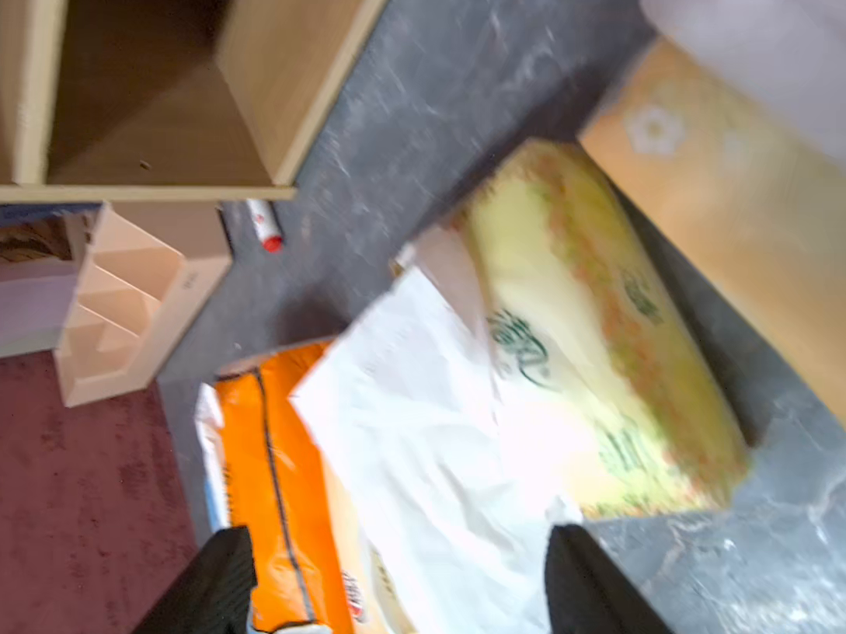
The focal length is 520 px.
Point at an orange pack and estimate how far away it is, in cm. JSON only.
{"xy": [273, 460], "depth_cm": 29.4}
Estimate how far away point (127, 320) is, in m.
0.55
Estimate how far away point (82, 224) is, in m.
0.58
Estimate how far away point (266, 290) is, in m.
0.44
